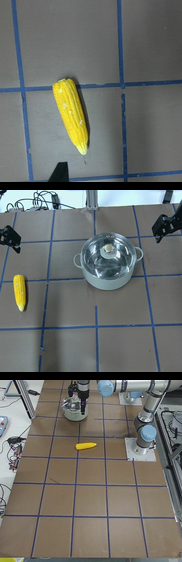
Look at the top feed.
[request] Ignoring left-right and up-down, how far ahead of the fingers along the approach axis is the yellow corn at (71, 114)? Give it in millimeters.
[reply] about 256mm
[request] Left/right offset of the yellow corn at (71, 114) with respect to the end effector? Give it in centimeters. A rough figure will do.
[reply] left: 10cm
